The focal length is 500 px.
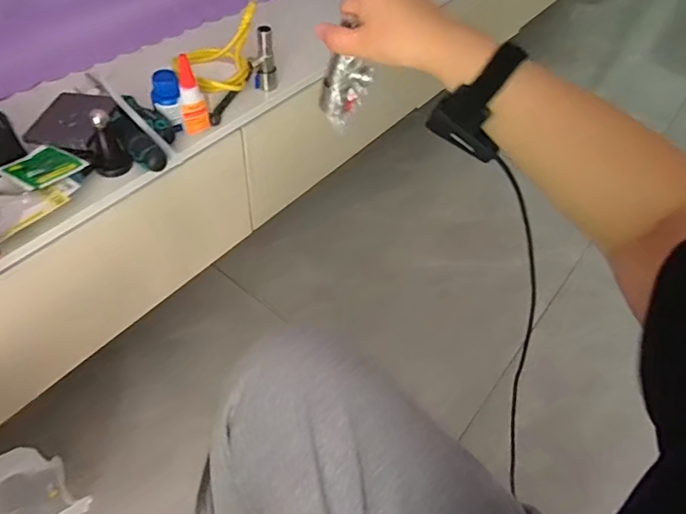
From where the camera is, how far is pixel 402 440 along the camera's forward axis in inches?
17.89

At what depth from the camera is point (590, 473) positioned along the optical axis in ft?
2.730

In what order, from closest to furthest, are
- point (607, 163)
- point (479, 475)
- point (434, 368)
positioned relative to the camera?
point (607, 163) → point (479, 475) → point (434, 368)

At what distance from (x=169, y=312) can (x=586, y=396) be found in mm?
779

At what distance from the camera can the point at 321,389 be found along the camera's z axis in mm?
457

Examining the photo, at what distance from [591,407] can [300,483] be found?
24.92 inches

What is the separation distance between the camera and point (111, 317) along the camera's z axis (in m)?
0.767

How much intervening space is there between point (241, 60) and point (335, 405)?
19.60 inches

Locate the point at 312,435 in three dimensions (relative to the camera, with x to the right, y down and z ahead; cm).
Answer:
(-2.6, 15.6, 44.1)

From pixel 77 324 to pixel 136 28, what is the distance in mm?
447

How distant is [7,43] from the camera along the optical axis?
24.82 inches

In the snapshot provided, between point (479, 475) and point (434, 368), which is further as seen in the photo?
point (434, 368)

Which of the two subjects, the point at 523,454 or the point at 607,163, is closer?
the point at 607,163

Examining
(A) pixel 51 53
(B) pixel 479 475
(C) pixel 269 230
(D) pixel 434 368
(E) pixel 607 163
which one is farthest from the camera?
(C) pixel 269 230

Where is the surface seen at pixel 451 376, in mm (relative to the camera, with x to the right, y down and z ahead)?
(205, 226, 950)

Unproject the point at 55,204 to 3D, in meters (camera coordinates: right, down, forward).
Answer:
(-0.303, -0.055, 0.530)

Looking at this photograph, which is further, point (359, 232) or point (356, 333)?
point (359, 232)

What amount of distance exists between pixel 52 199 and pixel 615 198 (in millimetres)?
528

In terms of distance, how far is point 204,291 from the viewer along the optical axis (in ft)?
3.355

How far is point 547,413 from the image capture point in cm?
88.5

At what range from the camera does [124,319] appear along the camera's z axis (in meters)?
0.785

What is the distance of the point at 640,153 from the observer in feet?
1.111

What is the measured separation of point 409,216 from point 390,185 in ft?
0.271
